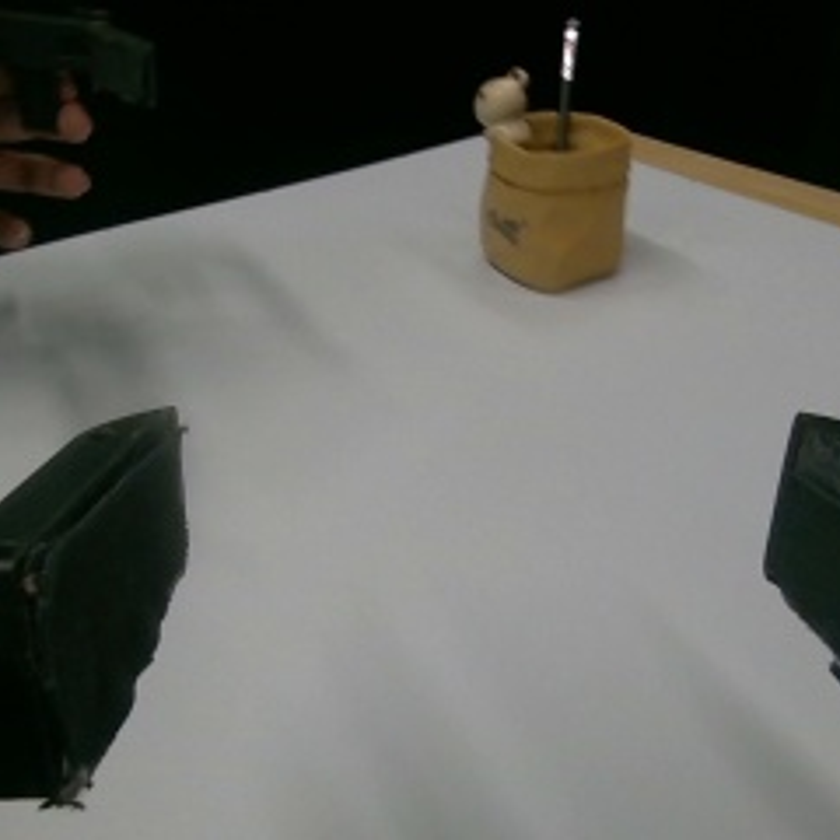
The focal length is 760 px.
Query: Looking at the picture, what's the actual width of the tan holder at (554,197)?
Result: 7.4 centimeters
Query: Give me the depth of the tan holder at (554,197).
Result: 38.5 centimeters
